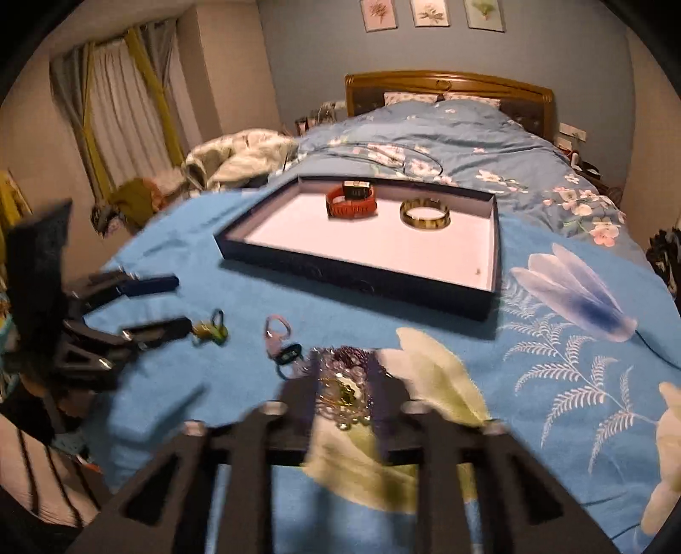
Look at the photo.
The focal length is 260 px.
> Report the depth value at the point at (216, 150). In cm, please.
78.4 centimeters.
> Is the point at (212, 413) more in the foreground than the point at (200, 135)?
Yes.
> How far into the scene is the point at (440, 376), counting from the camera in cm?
15.7 centimeters.
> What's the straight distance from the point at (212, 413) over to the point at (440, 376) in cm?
15.9 centimeters.
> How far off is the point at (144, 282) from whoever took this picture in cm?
18.7 centimeters.
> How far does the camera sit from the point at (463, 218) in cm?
28.8 centimeters.
